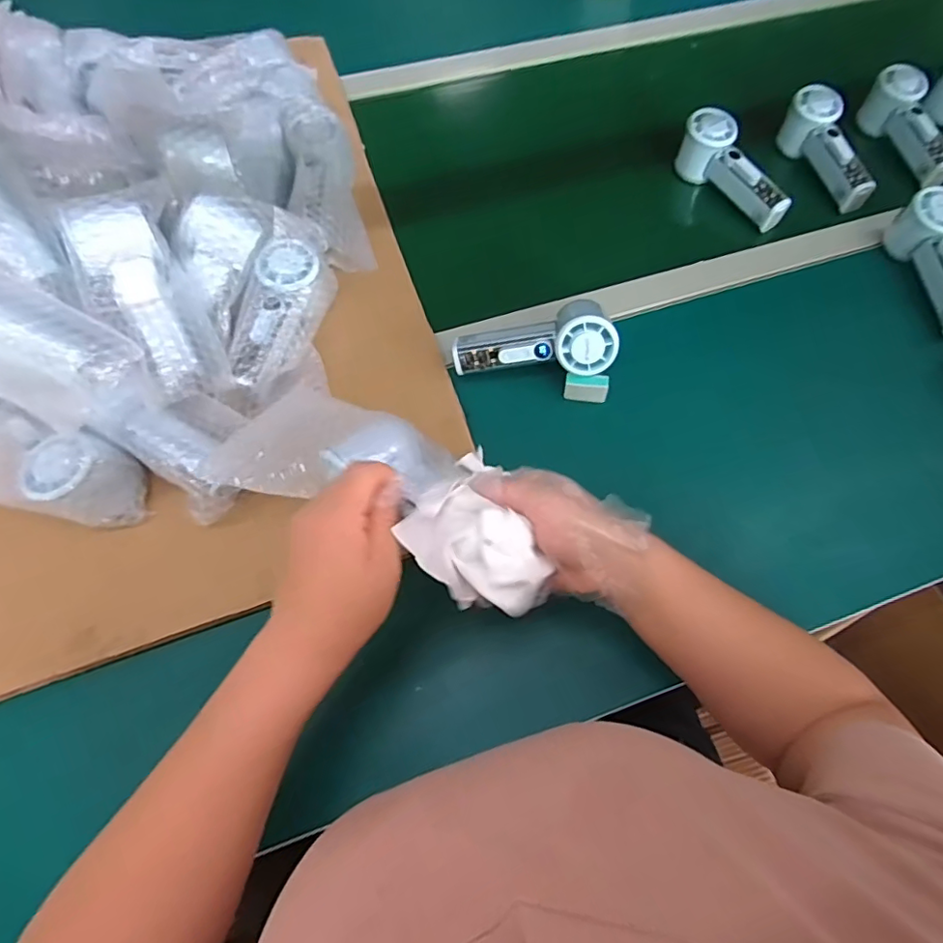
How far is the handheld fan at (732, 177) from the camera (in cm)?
64.3
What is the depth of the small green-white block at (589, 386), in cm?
53.2
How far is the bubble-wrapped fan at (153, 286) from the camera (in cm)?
46.1
